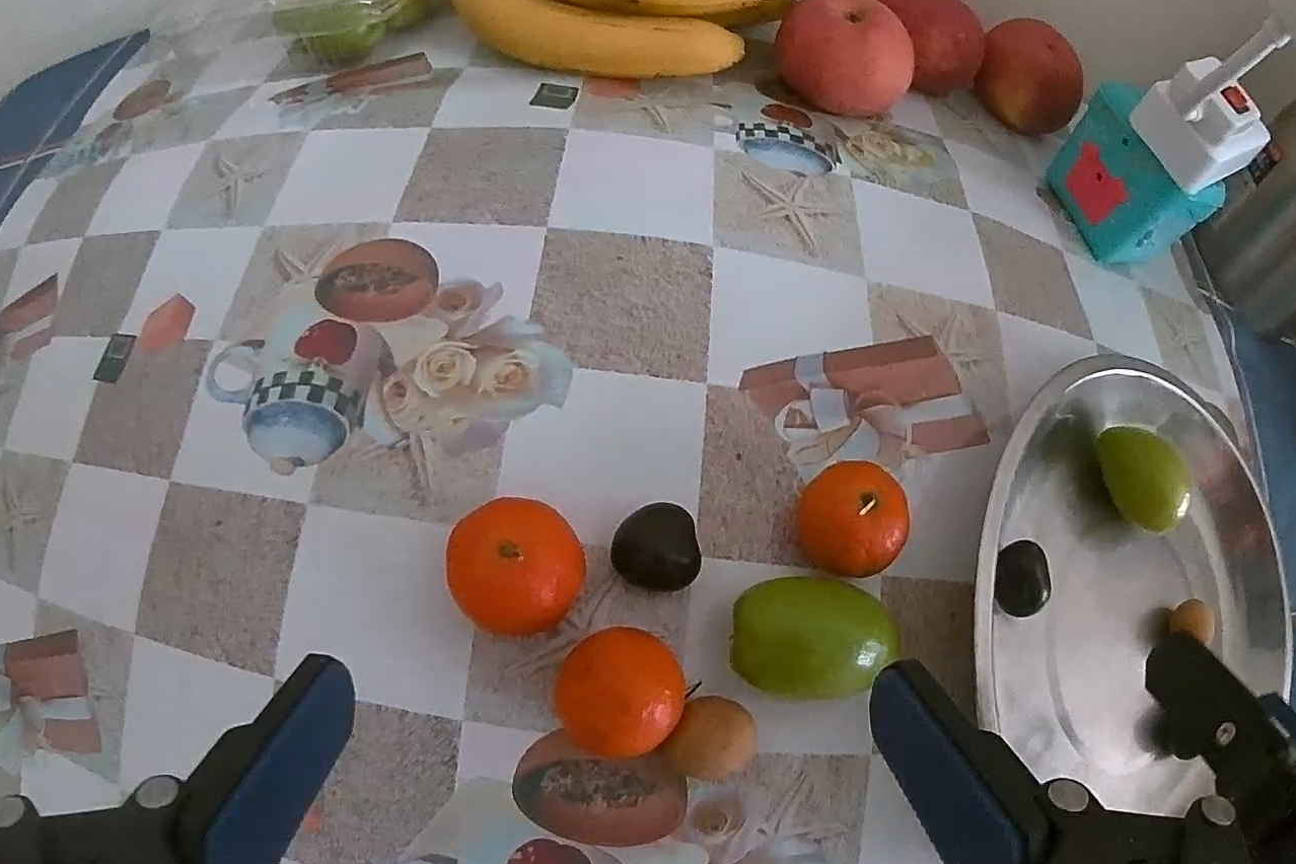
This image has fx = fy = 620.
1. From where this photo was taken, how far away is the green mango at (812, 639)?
I'd estimate 16.5 cm.
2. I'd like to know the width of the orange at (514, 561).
Best guess: 3.9 cm.
